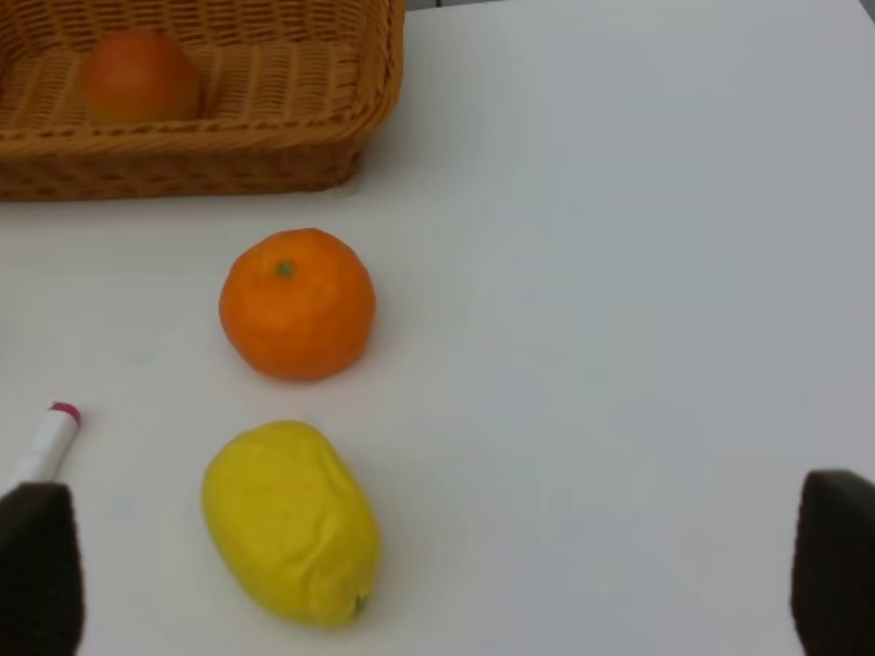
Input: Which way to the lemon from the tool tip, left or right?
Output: left
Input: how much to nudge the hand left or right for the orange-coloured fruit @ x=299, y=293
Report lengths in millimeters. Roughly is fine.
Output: left: 50
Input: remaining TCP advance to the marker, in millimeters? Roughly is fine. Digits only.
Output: 280
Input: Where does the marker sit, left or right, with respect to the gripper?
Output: left
